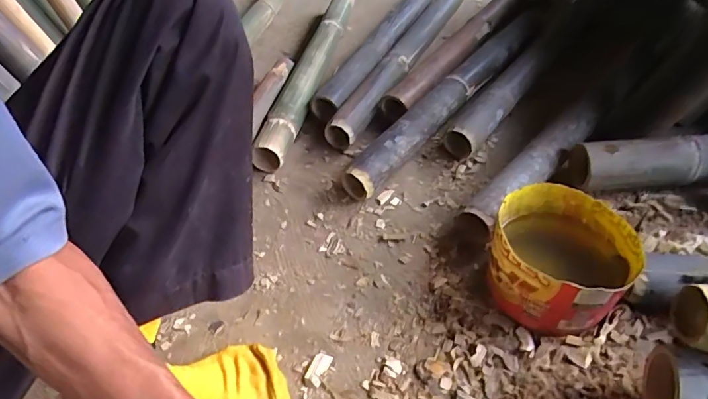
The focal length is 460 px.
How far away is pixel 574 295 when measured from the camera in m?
0.469

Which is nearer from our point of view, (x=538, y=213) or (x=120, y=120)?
(x=120, y=120)

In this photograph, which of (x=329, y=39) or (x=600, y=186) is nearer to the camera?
(x=600, y=186)

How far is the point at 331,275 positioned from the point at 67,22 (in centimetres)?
87.4

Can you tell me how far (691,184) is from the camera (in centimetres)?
64.0

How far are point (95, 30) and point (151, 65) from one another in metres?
0.044

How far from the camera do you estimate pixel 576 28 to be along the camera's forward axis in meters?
0.763

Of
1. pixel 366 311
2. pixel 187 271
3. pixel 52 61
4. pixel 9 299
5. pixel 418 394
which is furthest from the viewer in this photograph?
pixel 366 311

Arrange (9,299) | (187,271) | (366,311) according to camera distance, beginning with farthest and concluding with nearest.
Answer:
(366,311), (187,271), (9,299)

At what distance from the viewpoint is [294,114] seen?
0.808 meters

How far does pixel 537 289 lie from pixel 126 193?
40.4 centimetres

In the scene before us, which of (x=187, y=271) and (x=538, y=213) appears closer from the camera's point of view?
(x=187, y=271)

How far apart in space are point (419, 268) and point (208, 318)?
0.905 ft

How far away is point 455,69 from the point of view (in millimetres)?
825

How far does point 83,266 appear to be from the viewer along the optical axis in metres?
0.302

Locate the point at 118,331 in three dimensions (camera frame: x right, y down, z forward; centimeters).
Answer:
(-14.3, 8.0, 28.2)

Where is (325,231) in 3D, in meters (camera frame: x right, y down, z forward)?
(-0.042, 0.047, 0.676)

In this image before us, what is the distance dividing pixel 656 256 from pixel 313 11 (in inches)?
40.85

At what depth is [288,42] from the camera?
3.561 ft

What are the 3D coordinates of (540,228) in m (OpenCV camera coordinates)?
(0.234, 0.036, 0.581)

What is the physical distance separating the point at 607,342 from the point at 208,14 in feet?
1.693

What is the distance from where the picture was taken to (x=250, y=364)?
0.509m

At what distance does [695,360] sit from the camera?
411mm
